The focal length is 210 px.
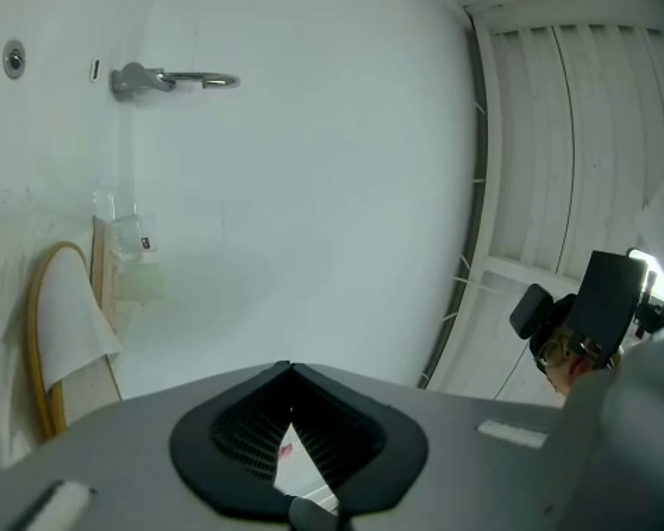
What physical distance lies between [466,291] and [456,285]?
0.100 metres

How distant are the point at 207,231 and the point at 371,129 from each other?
63.1 cm

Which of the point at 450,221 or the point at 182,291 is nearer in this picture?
the point at 182,291

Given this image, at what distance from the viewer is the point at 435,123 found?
2.962 ft

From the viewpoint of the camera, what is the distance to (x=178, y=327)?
0.457 m

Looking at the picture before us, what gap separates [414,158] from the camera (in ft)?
2.808

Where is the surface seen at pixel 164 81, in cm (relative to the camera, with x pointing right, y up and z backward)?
(-28.1, 33.6, -22.7)

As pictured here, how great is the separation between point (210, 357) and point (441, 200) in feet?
4.132

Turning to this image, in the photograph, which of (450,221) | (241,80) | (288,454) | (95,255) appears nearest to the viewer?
(95,255)

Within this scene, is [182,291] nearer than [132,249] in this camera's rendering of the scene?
No

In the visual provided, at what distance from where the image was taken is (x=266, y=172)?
1.635 ft

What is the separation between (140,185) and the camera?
0.323 m

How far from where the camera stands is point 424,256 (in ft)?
3.651

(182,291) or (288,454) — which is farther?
(288,454)

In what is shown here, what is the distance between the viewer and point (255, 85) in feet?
1.340

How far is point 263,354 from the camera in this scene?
65.7 centimetres

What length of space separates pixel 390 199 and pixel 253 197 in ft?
1.794

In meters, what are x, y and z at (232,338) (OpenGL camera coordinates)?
(-0.292, -0.225, -0.570)

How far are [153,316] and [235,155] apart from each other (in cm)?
46.0

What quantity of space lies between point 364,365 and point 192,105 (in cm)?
125.4

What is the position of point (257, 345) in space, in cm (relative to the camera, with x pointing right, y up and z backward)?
(-23.4, -26.5, -63.3)

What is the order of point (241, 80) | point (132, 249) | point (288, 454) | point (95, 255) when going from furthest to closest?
1. point (288, 454)
2. point (241, 80)
3. point (132, 249)
4. point (95, 255)

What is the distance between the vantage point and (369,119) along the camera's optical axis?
65.5 centimetres
